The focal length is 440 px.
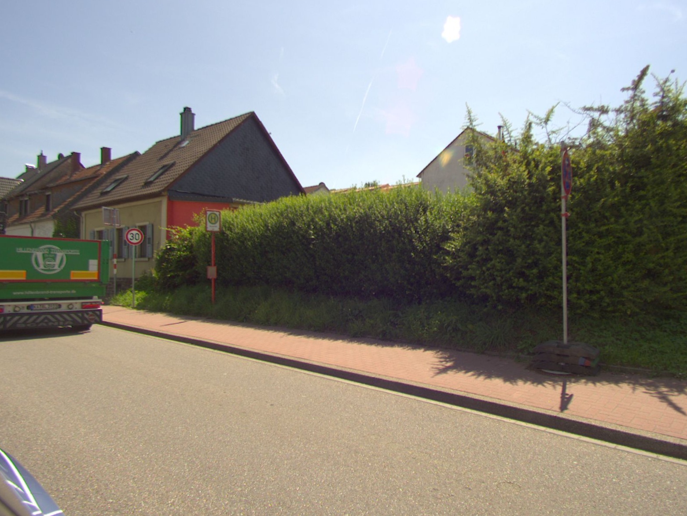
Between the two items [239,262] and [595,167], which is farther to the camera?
[239,262]

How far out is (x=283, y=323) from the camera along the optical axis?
405 inches

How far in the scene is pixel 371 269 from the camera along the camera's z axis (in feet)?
31.4

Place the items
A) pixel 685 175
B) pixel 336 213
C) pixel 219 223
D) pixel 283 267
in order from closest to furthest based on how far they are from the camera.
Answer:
pixel 685 175 → pixel 336 213 → pixel 283 267 → pixel 219 223

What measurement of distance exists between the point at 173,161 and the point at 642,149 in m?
22.1

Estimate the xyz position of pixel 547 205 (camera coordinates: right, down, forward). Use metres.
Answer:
(3.16, -0.80, 6.67)

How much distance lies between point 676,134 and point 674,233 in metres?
1.43

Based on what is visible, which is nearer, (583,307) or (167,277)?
(583,307)

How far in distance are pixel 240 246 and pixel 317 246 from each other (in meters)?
2.98

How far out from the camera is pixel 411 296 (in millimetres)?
8896

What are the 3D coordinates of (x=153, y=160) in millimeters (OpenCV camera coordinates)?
(-11164, -5569, 26443)

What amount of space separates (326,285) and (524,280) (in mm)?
5105

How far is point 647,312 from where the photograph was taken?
649 cm

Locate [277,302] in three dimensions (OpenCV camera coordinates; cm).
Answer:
(-165, 110, 1114)

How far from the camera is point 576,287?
20.3 ft

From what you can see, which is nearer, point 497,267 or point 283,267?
point 497,267

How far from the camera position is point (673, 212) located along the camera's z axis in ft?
21.0

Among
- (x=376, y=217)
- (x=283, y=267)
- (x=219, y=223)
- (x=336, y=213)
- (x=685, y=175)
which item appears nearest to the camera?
(x=685, y=175)

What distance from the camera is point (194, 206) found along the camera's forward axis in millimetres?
19298

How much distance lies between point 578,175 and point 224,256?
10175 millimetres

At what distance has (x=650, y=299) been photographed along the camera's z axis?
6.41m

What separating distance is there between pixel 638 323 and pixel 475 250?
2662 millimetres

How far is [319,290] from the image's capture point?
1088cm
